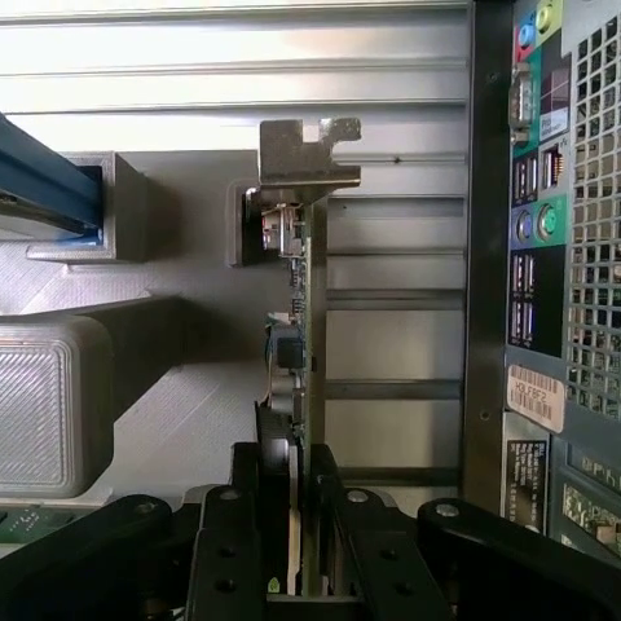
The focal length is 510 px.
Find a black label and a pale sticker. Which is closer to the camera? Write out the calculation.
Black label: pixel (527, 456), depth ≈ 20.3 cm
Pale sticker: pixel (534, 393), depth ≈ 18.0 cm
Compare the depths: 18.0 < 20.3
Closer to the camera: pale sticker
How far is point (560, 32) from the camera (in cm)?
16.3
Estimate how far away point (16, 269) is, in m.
0.222
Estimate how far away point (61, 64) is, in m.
0.223
